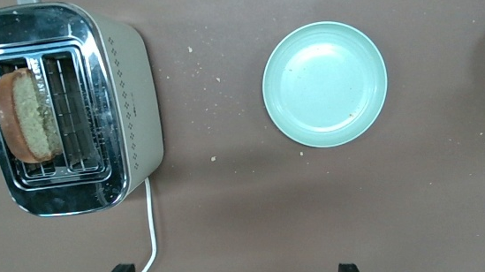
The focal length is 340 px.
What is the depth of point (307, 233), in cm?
61.9
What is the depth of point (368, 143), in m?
0.59
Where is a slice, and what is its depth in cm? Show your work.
Pixel: (26, 119)
Opposite edges: (12, 72), (39, 162)
Size in the image = √((39 - 12)² + (162 - 72)²) = 94 px
True size ≈ 9.9 cm
Distance from the camera = focal length · true size / size in the image = 340 · 9.9 / 94 = 35.8 cm
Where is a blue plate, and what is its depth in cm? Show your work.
Pixel: (324, 78)
Opposite edges: (324, 22), (324, 147)
Size in the image = 147 - 22 = 125 px
True size ≈ 19.8 cm
Distance from the camera = focal length · true size / size in the image = 340 · 19.8 / 125 = 53.9 cm
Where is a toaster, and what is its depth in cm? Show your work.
Pixel: (85, 57)
Opposite edges: (44, 2), (96, 210)
Size in the image = √((96 - 44)² + (210 - 2)²) = 214 px
True size ≈ 24.3 cm
Distance from the camera = focal length · true size / size in the image = 340 · 24.3 / 214 = 38.6 cm
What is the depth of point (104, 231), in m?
0.62
